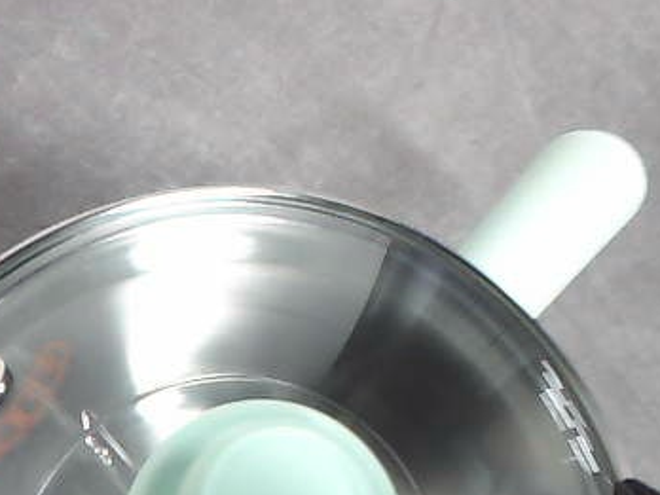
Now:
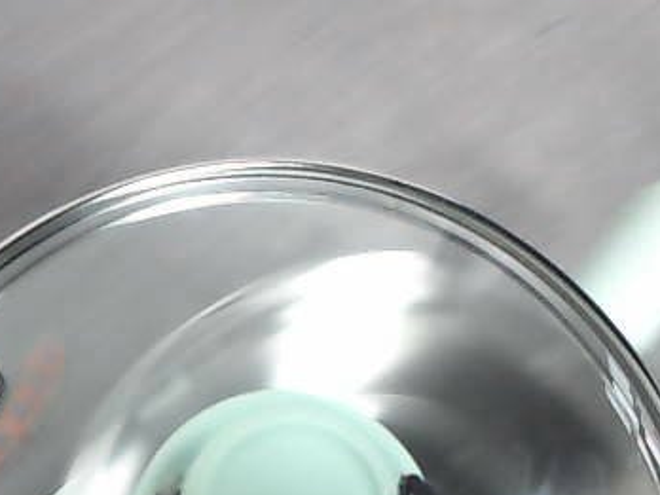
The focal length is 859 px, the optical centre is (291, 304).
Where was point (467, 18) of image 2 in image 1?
out of view
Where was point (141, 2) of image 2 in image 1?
out of view
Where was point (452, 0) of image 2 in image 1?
out of view
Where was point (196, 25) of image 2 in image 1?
out of view
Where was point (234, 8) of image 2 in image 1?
out of view
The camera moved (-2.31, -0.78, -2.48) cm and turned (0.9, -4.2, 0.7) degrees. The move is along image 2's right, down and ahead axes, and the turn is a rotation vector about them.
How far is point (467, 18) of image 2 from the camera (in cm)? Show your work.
Match in image 1: out of view, so can't triangulate
Estimated depth ≈ 44.4 cm
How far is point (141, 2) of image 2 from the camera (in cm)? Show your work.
Match in image 1: out of view, so can't triangulate
Estimated depth ≈ 43.6 cm
